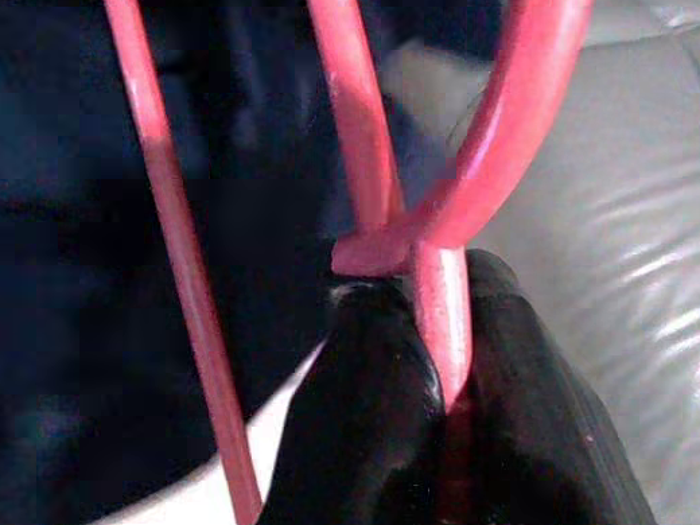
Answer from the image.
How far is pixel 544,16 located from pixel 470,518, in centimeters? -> 5.7 centimeters
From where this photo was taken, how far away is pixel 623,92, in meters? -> 0.442 meters
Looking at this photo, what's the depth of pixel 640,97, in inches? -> 17.3 inches
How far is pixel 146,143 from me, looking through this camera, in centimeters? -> 13.7 centimeters
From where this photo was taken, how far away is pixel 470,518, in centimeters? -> 6.6 centimeters
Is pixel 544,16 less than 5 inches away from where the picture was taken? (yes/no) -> yes
